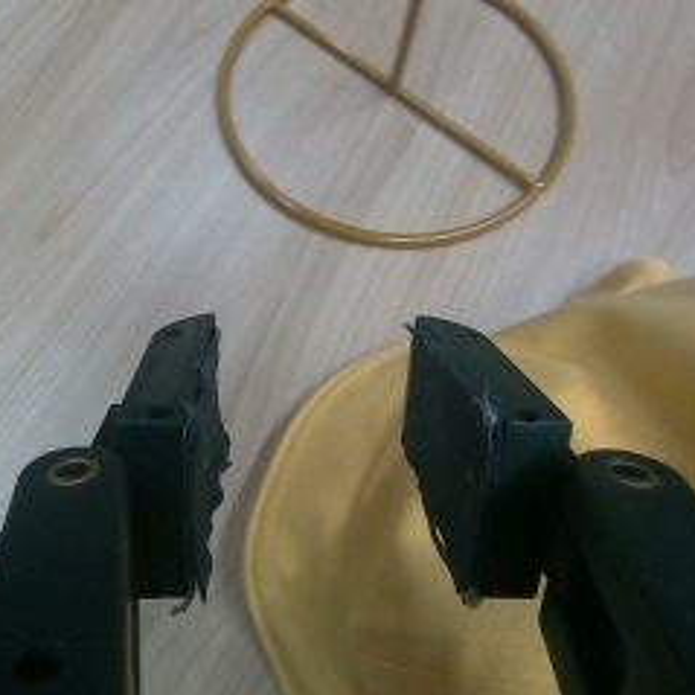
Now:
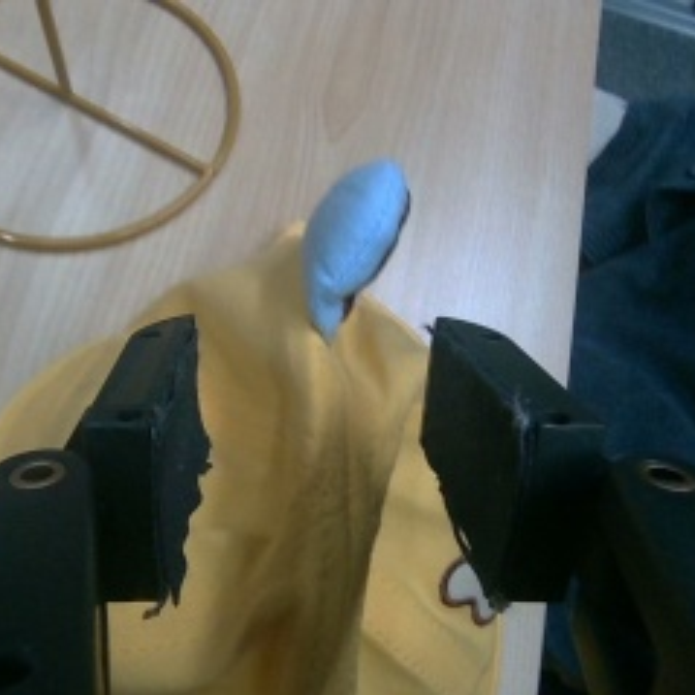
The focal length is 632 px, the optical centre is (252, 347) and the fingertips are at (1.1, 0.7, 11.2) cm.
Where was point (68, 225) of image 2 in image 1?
[381, 219]
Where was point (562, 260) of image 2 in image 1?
out of view
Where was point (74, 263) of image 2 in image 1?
[383, 259]
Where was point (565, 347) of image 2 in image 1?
out of view
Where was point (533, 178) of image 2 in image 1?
out of view
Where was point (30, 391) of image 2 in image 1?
[335, 383]
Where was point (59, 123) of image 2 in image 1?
[381, 114]
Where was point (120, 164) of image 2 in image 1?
[440, 164]
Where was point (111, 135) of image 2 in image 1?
[434, 133]
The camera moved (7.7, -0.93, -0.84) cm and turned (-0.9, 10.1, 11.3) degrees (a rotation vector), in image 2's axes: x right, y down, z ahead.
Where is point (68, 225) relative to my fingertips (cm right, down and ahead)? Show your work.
In image 1: (381, 219)
Lens distortion: small
Corrected for the turn = (381, 219) rotated by (0.9, -10.1, -11.3) degrees = (241, 199)
Disparity in x = 241 - 68 = 173 px
Pixels from centre = 241 - 252 = -11 px
Depth = (focal length * move right - pixels from centre * move ahead) / disparity = (632 * 7.7 - (-11) * (-0.84)) / 173 = (4866.4 - 9.24) / 173 = 4857.16 / 173 = 28.1 cm
Right of the camera = (x - centre x) * depth / focal length = (68 - 252) * 28.1 / 632 = -8.2 cm
Down from the camera = (y - centre y) * depth / focal length = (225 - 347) * 28.1 / 632 = -5.4 cm
From the fingertips = (right, down, depth) - fingertips = (-8.2, -5.4, 28.1) - (1.1, 0.7, 11.2) = (-9.3, -6.1, 16.9) cm
Would closing now pinch that exact spot? no
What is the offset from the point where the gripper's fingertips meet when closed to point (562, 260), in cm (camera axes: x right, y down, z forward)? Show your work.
In image 1: out of view, so can't triangulate
Depth: about 29.7 cm
Right of the camera: about 14.7 cm
Down from the camera: about -4.2 cm
From the fingertips = (right, down, depth) - fingertips = (14.7, -4.2, 29.7) - (1.1, 0.7, 11.2) = (13.6, -4.9, 18.5) cm
Would closing now pinch that exact spot? no
